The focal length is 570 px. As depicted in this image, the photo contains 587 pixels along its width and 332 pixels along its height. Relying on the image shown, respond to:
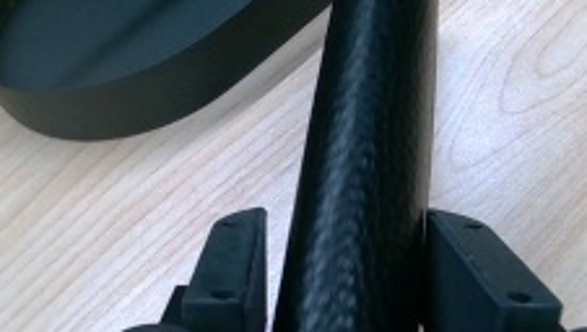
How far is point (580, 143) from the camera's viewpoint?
191mm

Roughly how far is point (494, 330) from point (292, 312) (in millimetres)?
29

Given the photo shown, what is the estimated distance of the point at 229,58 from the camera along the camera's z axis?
0.227m

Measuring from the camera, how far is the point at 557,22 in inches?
8.80

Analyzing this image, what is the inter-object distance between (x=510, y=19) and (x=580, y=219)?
0.092m

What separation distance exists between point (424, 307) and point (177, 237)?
12.4 centimetres

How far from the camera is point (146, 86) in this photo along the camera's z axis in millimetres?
215

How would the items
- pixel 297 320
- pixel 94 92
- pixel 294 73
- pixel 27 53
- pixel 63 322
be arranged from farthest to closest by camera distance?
pixel 27 53 > pixel 294 73 > pixel 94 92 > pixel 63 322 > pixel 297 320

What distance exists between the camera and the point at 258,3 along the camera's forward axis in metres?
0.221

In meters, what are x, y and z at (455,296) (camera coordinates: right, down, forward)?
(0.024, 0.020, 0.083)

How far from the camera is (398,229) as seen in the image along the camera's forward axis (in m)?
0.092

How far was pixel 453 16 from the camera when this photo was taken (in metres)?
0.236

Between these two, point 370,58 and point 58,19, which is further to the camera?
point 58,19

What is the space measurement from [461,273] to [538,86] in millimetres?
147

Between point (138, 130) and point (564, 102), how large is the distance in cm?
16.1

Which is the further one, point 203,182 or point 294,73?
point 294,73

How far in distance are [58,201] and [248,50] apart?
0.096 m

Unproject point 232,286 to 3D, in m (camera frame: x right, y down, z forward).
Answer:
(-0.009, 0.017, 0.078)

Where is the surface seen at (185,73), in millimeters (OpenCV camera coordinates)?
(-41, -35, 219)

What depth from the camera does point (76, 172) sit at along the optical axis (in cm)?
22.8

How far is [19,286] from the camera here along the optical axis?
20.2 cm

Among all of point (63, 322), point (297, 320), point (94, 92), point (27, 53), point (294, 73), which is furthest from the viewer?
point (27, 53)

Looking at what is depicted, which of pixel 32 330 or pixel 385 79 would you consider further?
pixel 32 330
